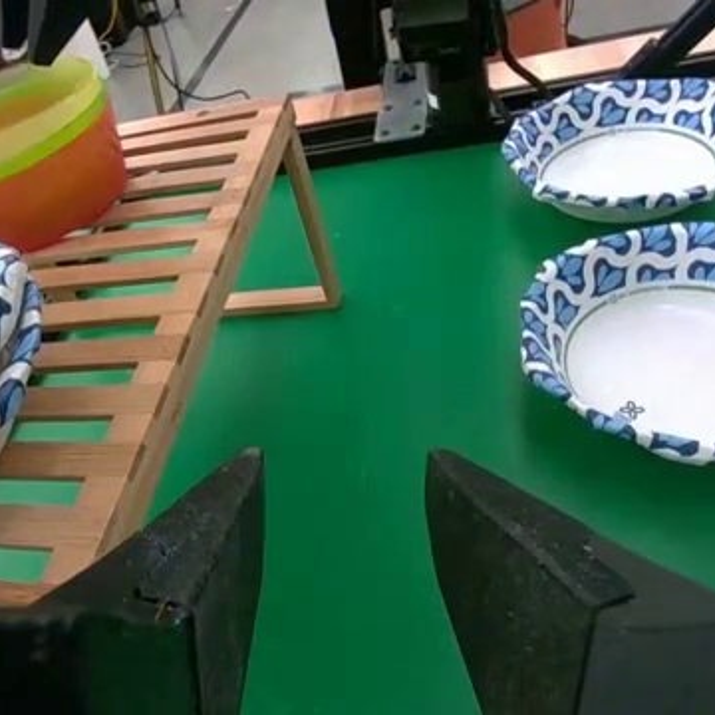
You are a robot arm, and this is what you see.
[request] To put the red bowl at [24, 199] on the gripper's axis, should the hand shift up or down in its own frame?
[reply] It's up.
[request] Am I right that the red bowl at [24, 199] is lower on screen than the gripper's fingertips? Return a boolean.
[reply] False.
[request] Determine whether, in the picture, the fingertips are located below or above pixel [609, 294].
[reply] In the picture, the fingertips are below pixel [609, 294].
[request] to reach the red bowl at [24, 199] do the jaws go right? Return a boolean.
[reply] false
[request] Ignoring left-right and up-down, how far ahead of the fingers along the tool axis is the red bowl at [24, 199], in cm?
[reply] 23.1 cm from the fingertips.
